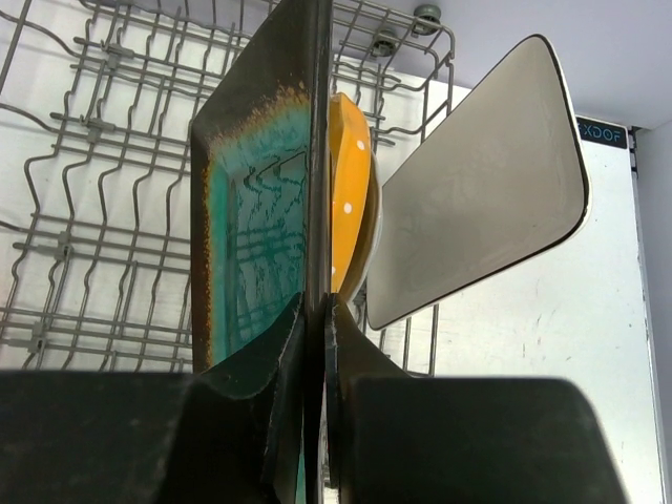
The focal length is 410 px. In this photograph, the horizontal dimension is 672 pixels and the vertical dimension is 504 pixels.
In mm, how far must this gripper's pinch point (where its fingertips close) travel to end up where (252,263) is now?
67

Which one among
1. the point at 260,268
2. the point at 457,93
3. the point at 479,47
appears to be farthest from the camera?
the point at 457,93

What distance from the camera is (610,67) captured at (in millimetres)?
487

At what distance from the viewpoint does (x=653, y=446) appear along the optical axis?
50.1 cm

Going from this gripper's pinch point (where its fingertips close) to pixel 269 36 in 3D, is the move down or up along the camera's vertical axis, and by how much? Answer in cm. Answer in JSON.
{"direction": "up", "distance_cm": 10.4}

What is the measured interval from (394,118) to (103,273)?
1.176ft

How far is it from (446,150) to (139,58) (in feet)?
1.08

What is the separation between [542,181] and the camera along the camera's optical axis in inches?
9.39

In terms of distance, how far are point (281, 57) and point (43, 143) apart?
0.35 metres

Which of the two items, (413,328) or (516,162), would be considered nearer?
(516,162)

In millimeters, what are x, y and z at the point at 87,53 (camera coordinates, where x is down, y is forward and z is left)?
(-209, 416, 254)

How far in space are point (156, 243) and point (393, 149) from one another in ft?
0.92

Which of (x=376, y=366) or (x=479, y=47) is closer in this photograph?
(x=376, y=366)

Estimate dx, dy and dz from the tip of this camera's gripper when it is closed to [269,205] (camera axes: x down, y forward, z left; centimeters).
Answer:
(-4.0, 3.5, 2.4)

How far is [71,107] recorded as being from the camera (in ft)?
1.32

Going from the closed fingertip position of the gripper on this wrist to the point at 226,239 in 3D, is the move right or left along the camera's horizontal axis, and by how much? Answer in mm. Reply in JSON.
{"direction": "left", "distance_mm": 59}

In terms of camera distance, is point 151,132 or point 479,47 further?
point 479,47

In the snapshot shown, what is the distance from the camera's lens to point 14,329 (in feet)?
1.17

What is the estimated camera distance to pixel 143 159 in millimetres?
412

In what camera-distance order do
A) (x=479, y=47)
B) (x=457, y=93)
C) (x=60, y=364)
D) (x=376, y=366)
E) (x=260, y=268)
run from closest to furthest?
(x=376, y=366) → (x=260, y=268) → (x=60, y=364) → (x=479, y=47) → (x=457, y=93)

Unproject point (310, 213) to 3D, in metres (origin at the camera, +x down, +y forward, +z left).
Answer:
(-0.013, 0.124, 0.008)

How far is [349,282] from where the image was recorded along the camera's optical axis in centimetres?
32.0

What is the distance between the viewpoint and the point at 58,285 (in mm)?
372

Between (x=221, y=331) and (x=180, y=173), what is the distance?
0.22 m

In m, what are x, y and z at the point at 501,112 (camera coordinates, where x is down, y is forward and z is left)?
(-0.102, 0.286, -0.116)

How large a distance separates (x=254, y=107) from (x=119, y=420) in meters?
0.18

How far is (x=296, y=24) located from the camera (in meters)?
0.14
